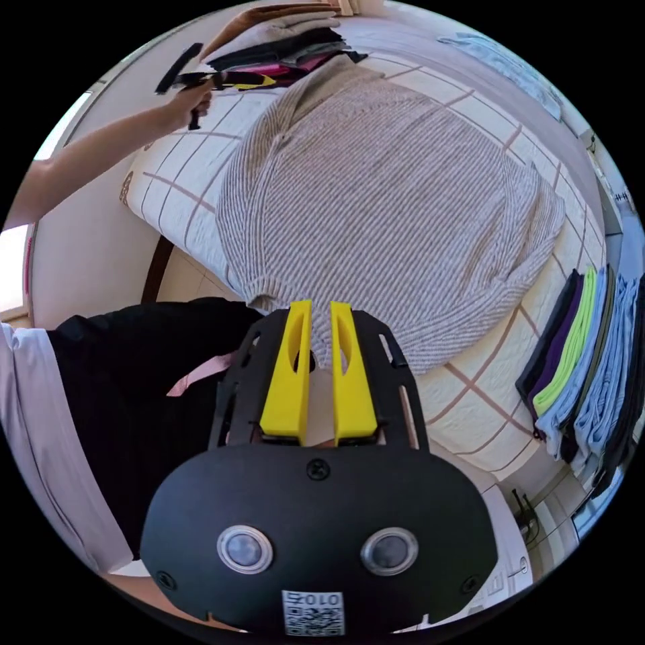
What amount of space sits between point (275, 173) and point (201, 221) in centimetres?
18.7

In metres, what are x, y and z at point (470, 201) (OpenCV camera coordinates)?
(0.233, -0.201, 0.203)

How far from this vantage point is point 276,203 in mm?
249

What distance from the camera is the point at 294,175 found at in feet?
0.762

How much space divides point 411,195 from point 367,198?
69mm

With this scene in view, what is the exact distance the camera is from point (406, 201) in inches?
8.80

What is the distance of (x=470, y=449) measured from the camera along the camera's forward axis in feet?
0.960

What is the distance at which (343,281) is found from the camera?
26.6 cm

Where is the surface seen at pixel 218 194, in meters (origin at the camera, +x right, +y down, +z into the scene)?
(-0.208, -0.255, 0.269)

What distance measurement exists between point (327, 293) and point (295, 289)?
50 millimetres

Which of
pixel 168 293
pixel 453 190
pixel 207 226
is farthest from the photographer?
pixel 168 293

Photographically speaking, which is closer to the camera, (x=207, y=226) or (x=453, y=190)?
(x=453, y=190)

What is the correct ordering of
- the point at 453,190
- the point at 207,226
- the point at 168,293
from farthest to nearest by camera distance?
1. the point at 168,293
2. the point at 207,226
3. the point at 453,190

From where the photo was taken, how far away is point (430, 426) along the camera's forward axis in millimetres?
300

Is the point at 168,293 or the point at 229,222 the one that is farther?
the point at 168,293

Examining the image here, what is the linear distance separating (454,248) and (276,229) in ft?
0.892

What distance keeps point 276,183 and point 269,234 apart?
0.282 ft

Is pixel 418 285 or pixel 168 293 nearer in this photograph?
pixel 418 285

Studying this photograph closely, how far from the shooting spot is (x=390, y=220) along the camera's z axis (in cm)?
23.4

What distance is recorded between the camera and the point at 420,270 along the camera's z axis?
24.1 centimetres

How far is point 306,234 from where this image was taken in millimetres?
257

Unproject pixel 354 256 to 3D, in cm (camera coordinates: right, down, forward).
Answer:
(4.1, -10.0, 25.5)

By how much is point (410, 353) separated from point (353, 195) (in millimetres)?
251
